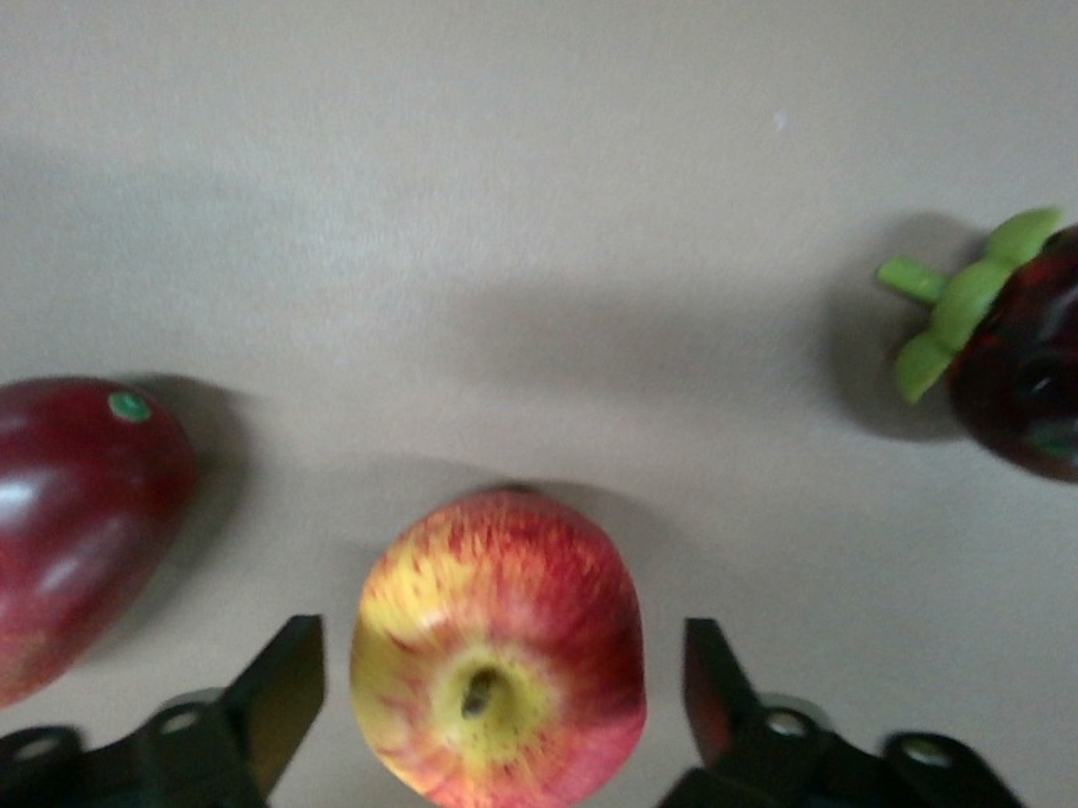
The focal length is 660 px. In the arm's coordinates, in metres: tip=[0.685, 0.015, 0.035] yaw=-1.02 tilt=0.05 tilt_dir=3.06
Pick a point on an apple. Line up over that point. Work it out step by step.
Apple: at (499, 638)
Going straight down, the gripper lands at: (503, 657)
Gap right in the image ≈ 0.002 m
Gap up in the image ≈ 0.019 m
Image right, in the arm's axes = (cos(yaw), sin(yaw)) = (cos(-1.02), sin(-1.02)) = (0.523, -0.852)
Image up, in the arm's axes = (-sin(yaw), cos(yaw)) = (0.852, 0.523)
Move = gap right × image right + gap up × image up = 0.002 × (0.523, -0.852) + 0.019 × (0.852, 0.523) = (0.017, 0.008) m
Target = tip + move = (0.685, 0.015) + (0.017, 0.008) = (0.702, 0.023) m
Length of the move = √(0.017² + 0.008²) = 0.019 m
Lined up to begin with (within 0.02 m)? 0.019 < 0.02, so yes
